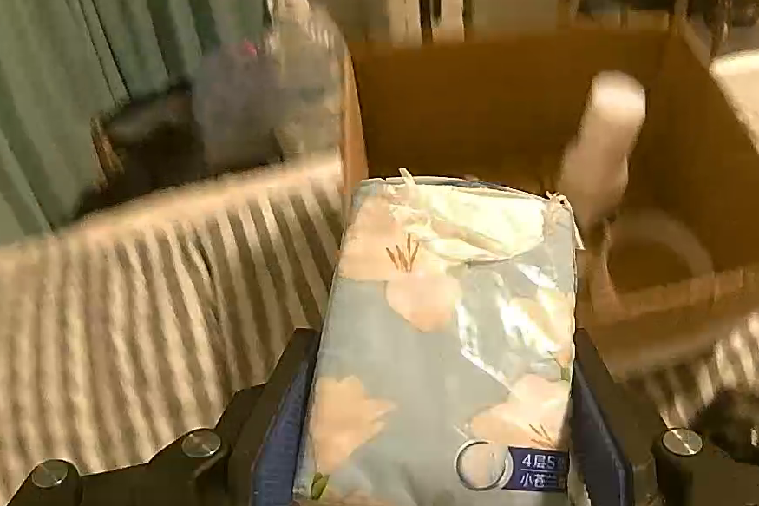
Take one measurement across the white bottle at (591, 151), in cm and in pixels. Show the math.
True span: about 3.5 cm
Opposite edges: (567, 144), (628, 162)
Apparent span = sqrt((628 - 567)^2 + (162 - 144)^2) = 64 px
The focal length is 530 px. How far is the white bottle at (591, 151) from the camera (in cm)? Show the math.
Depth = focal length * true span / apparent span = 530 * 3.5 / 64 = 29.0 cm
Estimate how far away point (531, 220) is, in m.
0.105
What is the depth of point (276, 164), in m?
1.469
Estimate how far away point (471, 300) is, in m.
0.096
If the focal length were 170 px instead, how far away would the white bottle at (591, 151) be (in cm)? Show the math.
Depth = focal length * true span / apparent span = 170 * 3.5 / 64 = 9.3 cm
